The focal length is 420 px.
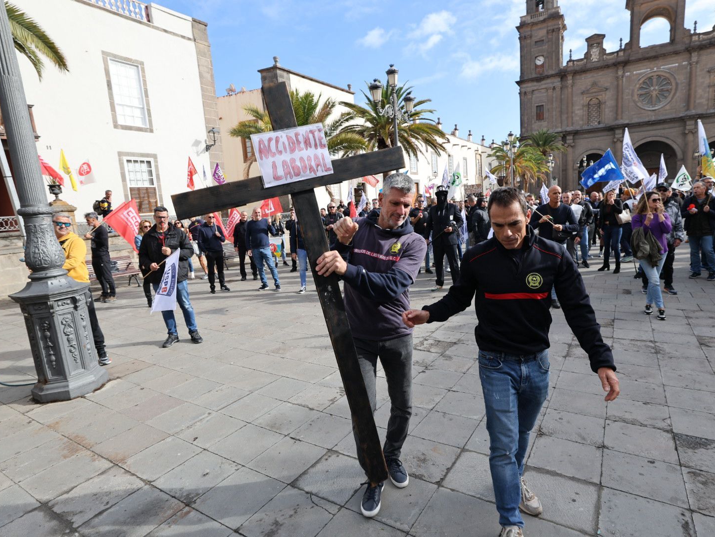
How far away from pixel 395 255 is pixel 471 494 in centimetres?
162

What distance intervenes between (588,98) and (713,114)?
1121 centimetres

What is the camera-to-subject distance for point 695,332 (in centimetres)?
552

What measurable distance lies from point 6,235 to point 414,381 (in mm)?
12559

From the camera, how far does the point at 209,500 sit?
9.18 feet

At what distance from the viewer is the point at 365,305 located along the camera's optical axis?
104 inches

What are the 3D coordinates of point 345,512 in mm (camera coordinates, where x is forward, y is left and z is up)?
(2593, 69, -1514)

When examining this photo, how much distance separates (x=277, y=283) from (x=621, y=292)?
7544mm

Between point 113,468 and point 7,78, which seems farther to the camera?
point 7,78

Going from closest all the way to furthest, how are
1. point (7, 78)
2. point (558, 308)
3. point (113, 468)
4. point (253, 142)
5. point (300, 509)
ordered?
point (253, 142) → point (300, 509) → point (113, 468) → point (7, 78) → point (558, 308)

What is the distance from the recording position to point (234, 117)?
27.0m

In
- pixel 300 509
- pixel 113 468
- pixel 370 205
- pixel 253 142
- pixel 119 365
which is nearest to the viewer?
pixel 253 142

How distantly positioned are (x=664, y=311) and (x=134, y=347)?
8225 mm

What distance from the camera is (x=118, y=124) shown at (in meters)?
16.3

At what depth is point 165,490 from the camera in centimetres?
294

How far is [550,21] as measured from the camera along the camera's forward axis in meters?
45.4

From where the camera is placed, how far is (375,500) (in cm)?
254

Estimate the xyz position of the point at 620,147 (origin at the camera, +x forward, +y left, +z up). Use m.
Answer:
(40.74, -26.39, 12.08)

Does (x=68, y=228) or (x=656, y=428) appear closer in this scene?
(x=656, y=428)

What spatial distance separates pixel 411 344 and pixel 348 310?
47 centimetres

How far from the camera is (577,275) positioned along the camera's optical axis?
2271mm

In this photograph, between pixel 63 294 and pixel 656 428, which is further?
pixel 63 294

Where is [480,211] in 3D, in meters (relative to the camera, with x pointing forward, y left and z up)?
(9.41, -2.82, 1.31)
